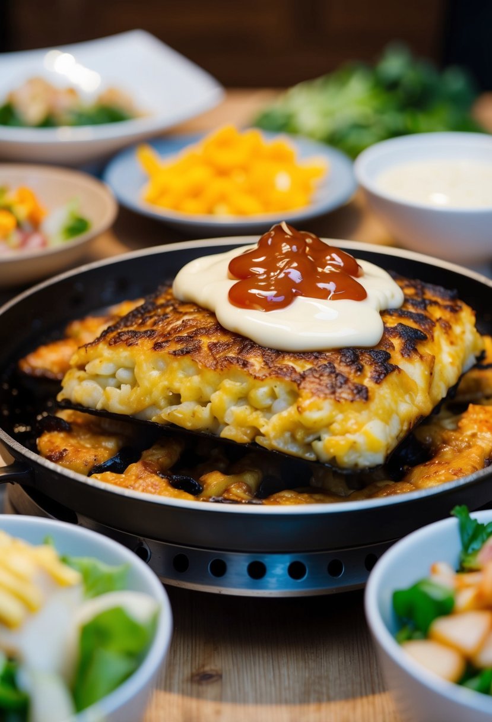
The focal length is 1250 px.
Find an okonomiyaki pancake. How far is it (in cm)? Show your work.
Location: (281, 383)
Opposite edges: (64, 377), (474, 363)
Span in the image = √((474 − 64)² + (377 − 363)²) = 410 px
Actual span ≈ 19.8 cm
Depth = focal length × actual span ÷ span in the image = 1250 × 19.8 ÷ 410 = 60.4 cm
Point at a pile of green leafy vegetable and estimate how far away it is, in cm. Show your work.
Location: (374, 103)
Opposite edges: (255, 117), (476, 89)
Span in the image = √((476 − 255)² + (117 − 89)²) = 223 px
Actual span ≈ 19.8 cm
Depth = focal length × actual span ÷ span in the image = 1250 × 19.8 ÷ 223 = 111.0 cm
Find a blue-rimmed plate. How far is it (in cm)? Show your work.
Location: (216, 225)
Opposite edges: (113, 188), (355, 188)
Span in the image = 355 − 113 = 242 px
Actual span ≈ 18.4 cm
Depth = focal length × actual span ÷ span in the image = 1250 × 18.4 ÷ 242 = 95.0 cm
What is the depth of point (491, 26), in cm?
144.5
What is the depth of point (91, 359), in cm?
63.6
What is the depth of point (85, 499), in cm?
57.0
